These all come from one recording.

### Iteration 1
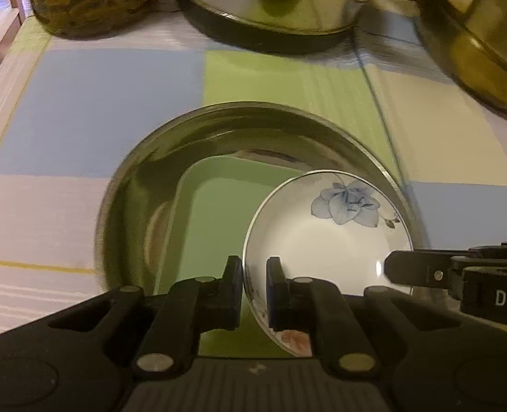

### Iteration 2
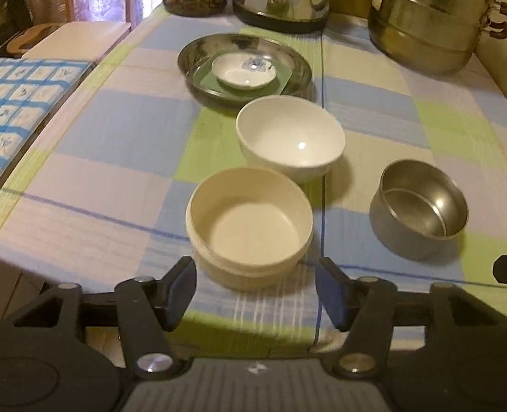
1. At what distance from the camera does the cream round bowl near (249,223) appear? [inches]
approx. 14.2 inches
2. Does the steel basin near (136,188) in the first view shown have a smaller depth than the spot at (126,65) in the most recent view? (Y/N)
Y
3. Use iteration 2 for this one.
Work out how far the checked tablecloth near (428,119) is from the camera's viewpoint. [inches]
approx. 20.6 inches
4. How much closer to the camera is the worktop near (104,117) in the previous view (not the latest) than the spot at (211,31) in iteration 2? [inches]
15.0 inches
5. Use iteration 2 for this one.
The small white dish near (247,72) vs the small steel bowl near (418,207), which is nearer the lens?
the small steel bowl
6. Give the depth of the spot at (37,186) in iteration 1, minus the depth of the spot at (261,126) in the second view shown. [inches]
-7.2 inches
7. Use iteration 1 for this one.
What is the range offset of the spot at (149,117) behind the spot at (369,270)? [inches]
approx. 3.0 inches
